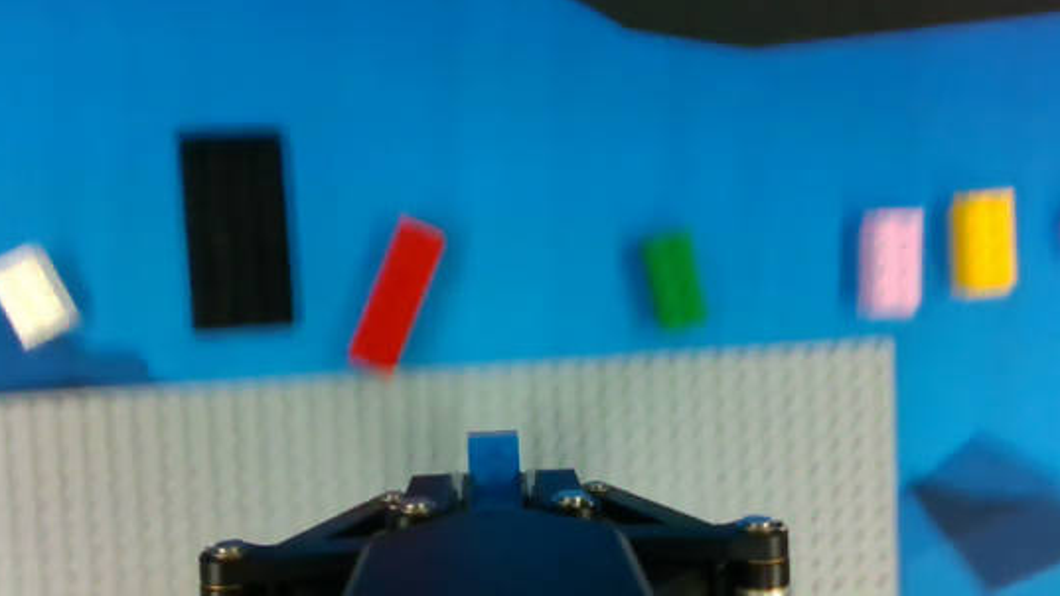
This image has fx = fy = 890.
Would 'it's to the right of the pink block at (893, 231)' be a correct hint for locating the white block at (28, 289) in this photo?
no

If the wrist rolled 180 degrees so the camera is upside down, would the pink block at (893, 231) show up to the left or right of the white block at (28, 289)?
left

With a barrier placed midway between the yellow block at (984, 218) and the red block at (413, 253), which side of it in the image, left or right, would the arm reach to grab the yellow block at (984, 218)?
right

